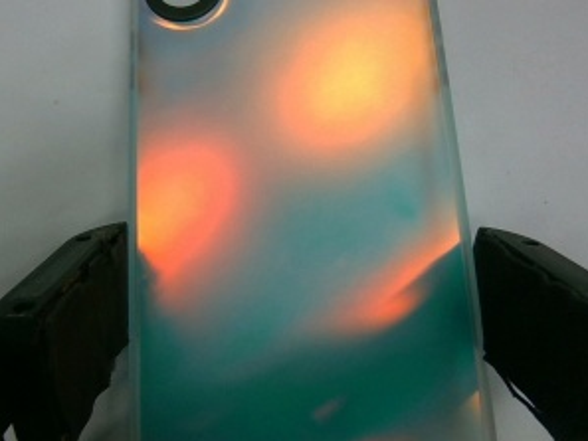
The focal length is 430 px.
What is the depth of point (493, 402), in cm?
8.4
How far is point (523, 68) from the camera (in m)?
0.109
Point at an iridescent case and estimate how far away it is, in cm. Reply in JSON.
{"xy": [307, 366], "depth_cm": 8.3}
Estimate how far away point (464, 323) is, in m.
0.085
